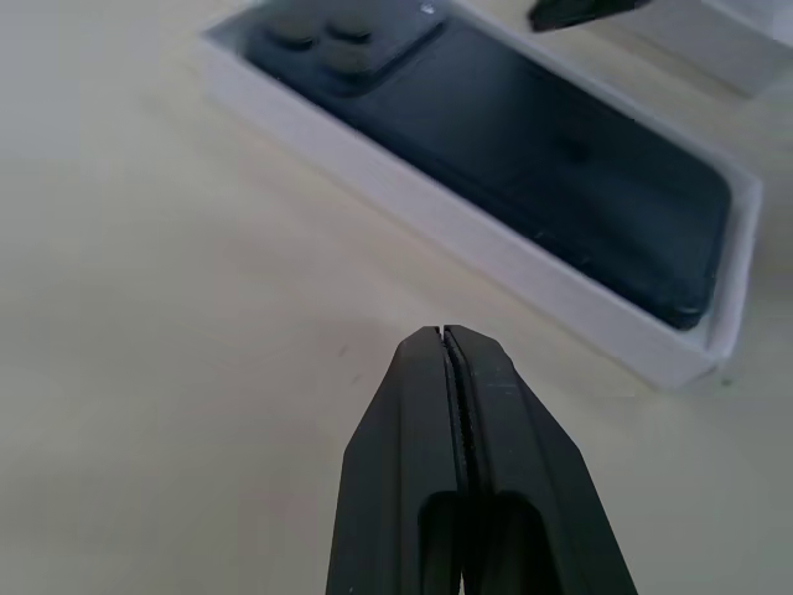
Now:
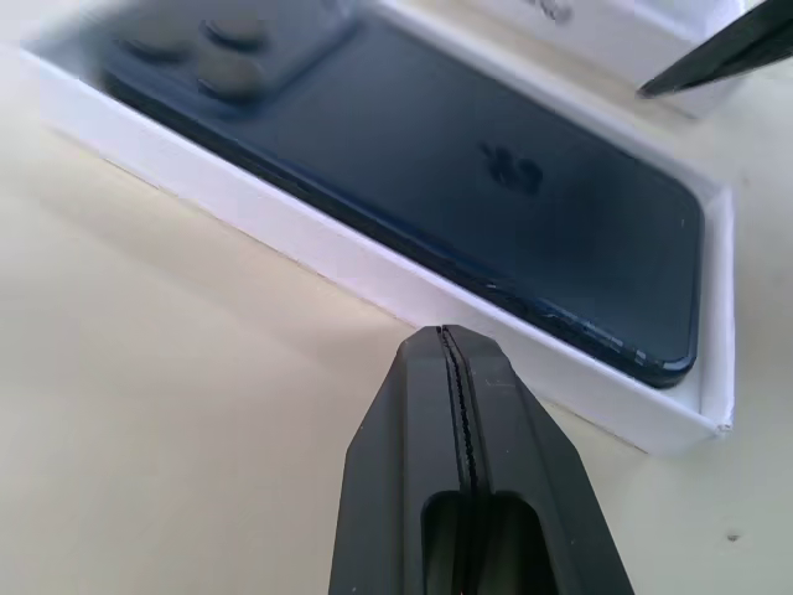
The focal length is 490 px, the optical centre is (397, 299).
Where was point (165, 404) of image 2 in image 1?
[294, 309]
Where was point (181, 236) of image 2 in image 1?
[308, 187]
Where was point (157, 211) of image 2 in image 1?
[290, 167]
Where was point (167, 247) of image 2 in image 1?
[297, 195]
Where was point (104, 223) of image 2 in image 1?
[251, 173]
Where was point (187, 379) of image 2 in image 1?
[310, 294]
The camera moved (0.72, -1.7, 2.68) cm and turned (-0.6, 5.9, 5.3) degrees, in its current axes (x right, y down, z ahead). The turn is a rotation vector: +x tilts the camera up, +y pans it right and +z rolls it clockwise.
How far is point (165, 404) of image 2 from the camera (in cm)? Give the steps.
Match in image 1: (294, 309)
Lens distortion: small
Without the rotation = (294, 309) rotated by (0.6, -5.9, -5.3) degrees = (241, 316)
Shift in y = 316 - 404 = -88 px
Pixels from centre = 316 - 299 = 17 px
Depth = (focal length * move down - pixels from centre * move ahead) / shift = (490 * (-1.7) - 17 * 2.68) / (-88) = (-833 - 45.56) / (-88) = -878.56 / (-88) = 10.0 cm
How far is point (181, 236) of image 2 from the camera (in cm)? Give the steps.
Match in image 1: (308, 187)
Lens distortion: small
Without the rotation = (308, 187) rotated by (0.6, -5.9, -5.3) degrees = (244, 190)
Shift in x = 244 - 181 = 63 px
Pixels from centre = 244 - 397 = -153 px
Depth = (focal length * move right - pixels from centre * move ahead) / shift = (490 * 0.72 - (-153) * 2.68) / 63 = (352.8 - (-410.04)) / 63 = 762.84 / 63 = 12.1 cm
